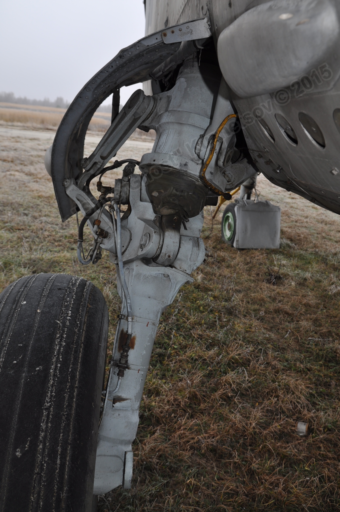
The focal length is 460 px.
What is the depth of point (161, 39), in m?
1.708
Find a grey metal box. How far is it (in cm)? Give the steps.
Location: (257, 225)
Opposite edges: (251, 199), (262, 248)
Size in the image = √((262 − 251)² + (248 − 199)²) = 50 px
Real size ≈ 53.1 cm
Distance = focal length × real size ÷ size in the image = 460 × 53.1 ÷ 50 = 488.5 cm
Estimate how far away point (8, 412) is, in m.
1.576
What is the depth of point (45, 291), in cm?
197.2
